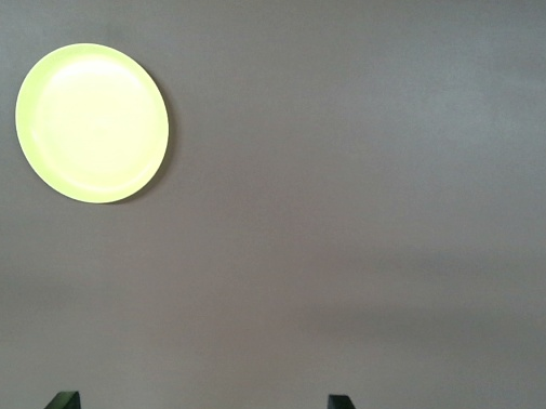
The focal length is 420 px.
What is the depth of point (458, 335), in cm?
58.4
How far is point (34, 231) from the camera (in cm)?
55.3
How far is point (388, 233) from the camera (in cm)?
54.7
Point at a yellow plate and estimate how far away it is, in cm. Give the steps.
Location: (92, 123)
Edge pixels: (34, 66), (150, 181)
Span in pixels = sqrt((150 - 34)^2 + (181 - 66)^2) = 163 px
Actual span ≈ 18.6 cm
Distance = focal length * actual span / span in pixels = 420 * 18.6 / 163 = 47.9 cm
